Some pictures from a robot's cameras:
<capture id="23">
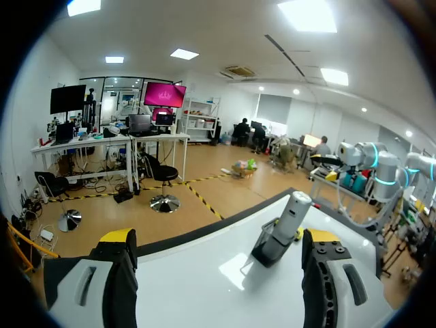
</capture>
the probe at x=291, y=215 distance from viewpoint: 0.8 feet
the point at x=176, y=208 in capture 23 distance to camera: 5.2 feet
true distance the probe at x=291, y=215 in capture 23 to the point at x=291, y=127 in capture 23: 17.1 feet
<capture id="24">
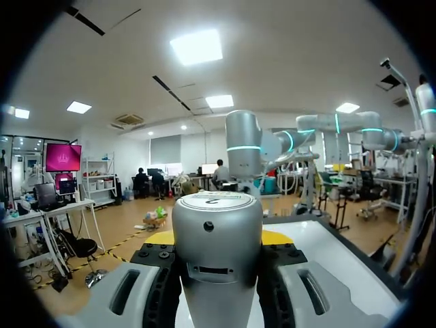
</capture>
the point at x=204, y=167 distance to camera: 16.4 feet
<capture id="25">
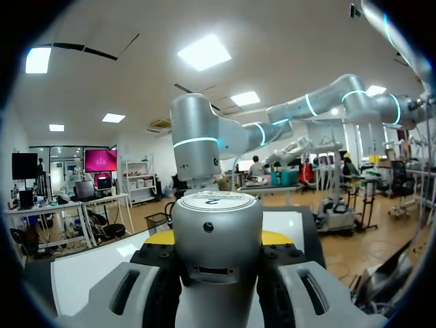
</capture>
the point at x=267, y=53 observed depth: 5.1 feet
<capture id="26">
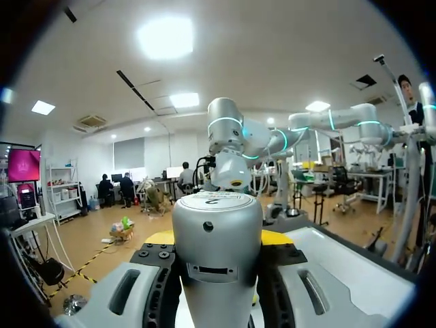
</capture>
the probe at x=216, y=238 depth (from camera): 0.2 feet
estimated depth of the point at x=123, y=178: 13.1 feet
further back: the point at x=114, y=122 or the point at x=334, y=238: the point at x=114, y=122
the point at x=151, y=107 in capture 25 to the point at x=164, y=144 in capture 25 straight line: 8.9 feet
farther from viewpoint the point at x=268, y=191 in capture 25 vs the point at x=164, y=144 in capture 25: the point at x=164, y=144 in capture 25
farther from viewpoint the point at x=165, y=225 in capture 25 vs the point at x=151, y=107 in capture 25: the point at x=151, y=107 in capture 25
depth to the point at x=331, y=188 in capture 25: 5.6 feet
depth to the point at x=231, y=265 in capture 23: 1.0 feet
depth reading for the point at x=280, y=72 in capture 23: 9.6 feet
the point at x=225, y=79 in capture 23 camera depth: 15.0 feet
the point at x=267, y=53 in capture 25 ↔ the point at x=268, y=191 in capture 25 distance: 6.5 feet
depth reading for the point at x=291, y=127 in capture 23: 15.1 feet
